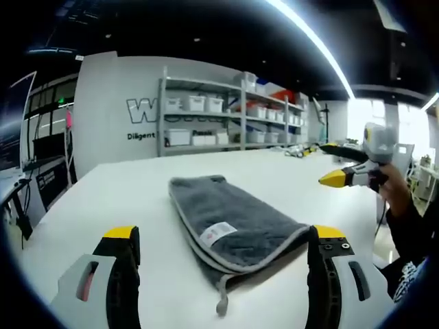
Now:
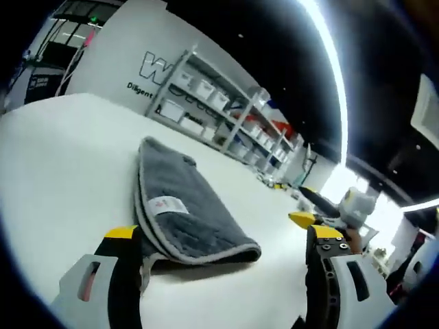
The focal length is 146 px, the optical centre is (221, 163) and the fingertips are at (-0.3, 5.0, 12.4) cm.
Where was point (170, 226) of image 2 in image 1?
[226, 249]
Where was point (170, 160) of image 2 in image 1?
[201, 189]
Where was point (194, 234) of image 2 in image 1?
[248, 245]
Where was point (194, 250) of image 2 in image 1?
[253, 258]
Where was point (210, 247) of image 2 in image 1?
[266, 249]
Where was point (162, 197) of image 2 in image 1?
[209, 228]
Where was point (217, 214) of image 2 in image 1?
[262, 215]
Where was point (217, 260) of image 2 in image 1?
[277, 257]
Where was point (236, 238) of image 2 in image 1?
[285, 230]
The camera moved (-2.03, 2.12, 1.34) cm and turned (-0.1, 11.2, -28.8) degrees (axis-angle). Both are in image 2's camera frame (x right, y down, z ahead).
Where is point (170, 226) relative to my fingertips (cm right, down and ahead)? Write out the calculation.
Match in image 1: (226, 249)
Lens distortion: noticeable, but triangulation still works here
Corrected for the turn = (226, 249) rotated by (0.1, -11.2, 28.8) degrees = (154, 236)
Shift in x = 154 − 170 = -16 px
Pixels from centre = 154 − 221 = -67 px
Depth = (focal length × move right − pixels from centre × move ahead) ÷ shift = (146 × (-2.03) − (-67) × 1.34) ÷ (-16) = (-296.38 − (-89.78)) ÷ (-16) = -206.6 ÷ (-16) = 12.9 cm
Right of the camera ≈ -5.1 cm
Down from the camera ≈ 6.3 cm
Offset = (right, down, depth) − fingertips = (-5.1, 6.3, 12.9) − (-0.3, 5.0, 12.4) = (-4.8, 1.3, 0.5) cm
Between the fingers? maybe
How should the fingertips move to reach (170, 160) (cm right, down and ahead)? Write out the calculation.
Match in image 1: (201, 189)
Lens distortion: small
Corrected for the turn = (201, 189) rotated by (0.1, -11.2, 28.8) degrees = (161, 169)
Shift in x = 161 − 170 = -9 px, too small to triangulate
Estimated depth ≈ 32.7 cm
Right of the camera ≈ -12.0 cm
Down from the camera ≈ -0.7 cm
Offset = (right, down, depth) − fingertips = (-12.0, -0.7, 32.7) − (-0.3, 5.0, 12.4) = (-11.7, -5.7, 20.3) cm
Between the fingers? no
